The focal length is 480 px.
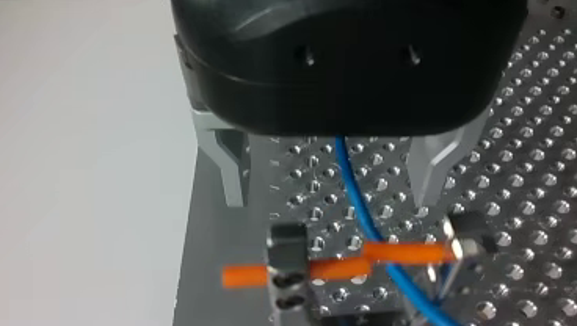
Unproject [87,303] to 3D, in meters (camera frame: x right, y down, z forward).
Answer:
(-0.105, 0.073, 0.250)

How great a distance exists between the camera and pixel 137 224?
28.3cm

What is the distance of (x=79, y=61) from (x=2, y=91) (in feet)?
0.21

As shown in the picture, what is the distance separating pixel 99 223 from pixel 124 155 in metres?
0.06

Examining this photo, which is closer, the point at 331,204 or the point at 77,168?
the point at 331,204

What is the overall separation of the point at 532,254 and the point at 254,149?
0.559 ft

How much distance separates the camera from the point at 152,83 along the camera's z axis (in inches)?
15.00

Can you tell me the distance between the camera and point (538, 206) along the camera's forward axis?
269 mm

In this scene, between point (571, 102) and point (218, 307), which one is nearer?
point (218, 307)

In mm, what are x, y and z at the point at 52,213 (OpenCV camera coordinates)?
(-143, 31, 293)

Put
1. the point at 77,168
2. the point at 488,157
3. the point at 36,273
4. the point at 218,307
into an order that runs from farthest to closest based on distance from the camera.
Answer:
1. the point at 77,168
2. the point at 488,157
3. the point at 36,273
4. the point at 218,307

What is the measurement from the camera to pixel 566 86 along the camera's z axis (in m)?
0.34

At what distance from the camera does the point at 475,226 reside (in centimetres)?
6.8

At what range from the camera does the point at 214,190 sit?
0.935 ft

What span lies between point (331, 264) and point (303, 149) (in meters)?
0.23

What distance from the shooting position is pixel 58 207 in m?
0.30

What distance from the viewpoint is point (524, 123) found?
0.31 meters

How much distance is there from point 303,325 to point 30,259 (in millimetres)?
246

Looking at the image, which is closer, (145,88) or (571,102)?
(571,102)

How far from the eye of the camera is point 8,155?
1.088ft

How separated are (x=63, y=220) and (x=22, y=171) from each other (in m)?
0.06

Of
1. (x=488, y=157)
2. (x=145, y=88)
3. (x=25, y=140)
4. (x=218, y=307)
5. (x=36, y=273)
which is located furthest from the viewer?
(x=145, y=88)

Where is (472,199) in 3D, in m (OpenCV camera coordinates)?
(0.107, 0.021, 0.275)
